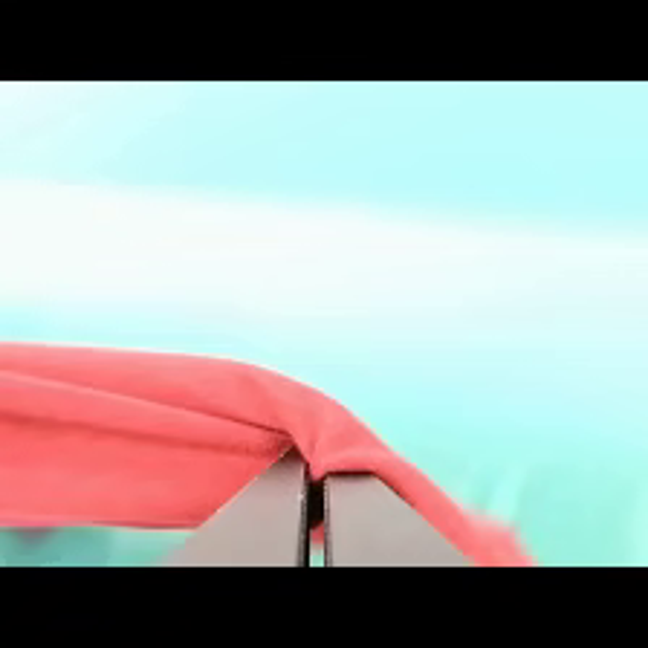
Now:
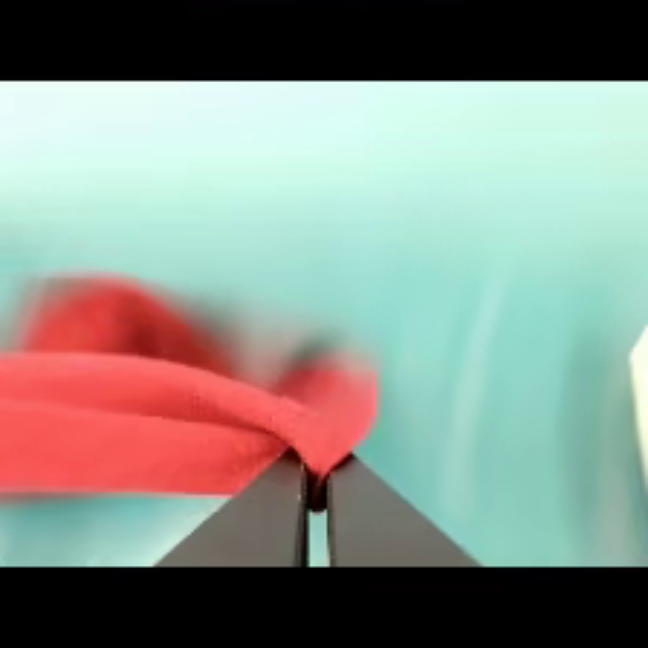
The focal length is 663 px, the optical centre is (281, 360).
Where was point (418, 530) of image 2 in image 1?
on the gripper
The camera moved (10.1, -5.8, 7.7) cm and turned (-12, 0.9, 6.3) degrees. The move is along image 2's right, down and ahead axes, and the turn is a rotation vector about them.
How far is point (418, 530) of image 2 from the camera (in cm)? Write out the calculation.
In image 1: it moves with the camera, so can't triangulate
Depth ≈ 11.9 cm
